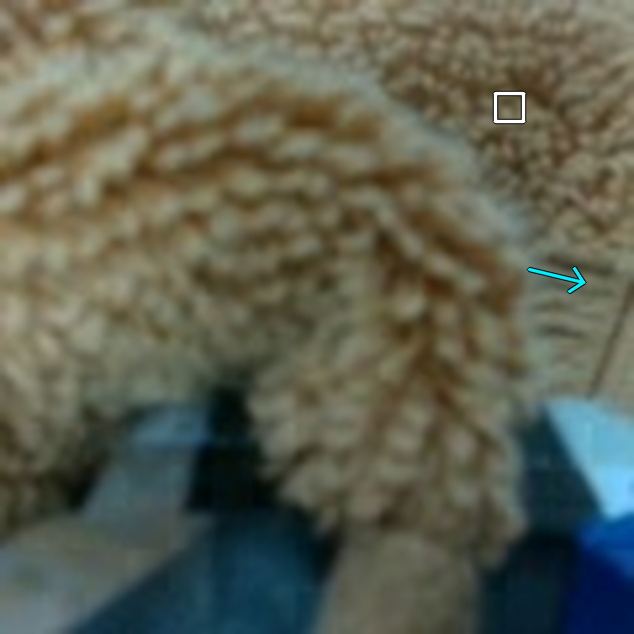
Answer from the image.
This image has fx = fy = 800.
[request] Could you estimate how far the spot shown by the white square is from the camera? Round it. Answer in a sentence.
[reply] Along the camera's viewing axis, the spot shown by the white square is 3 in out.
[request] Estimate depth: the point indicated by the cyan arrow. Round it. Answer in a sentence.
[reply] In this image, the depth of the point indicated by the cyan arrow is roughly 3 in.
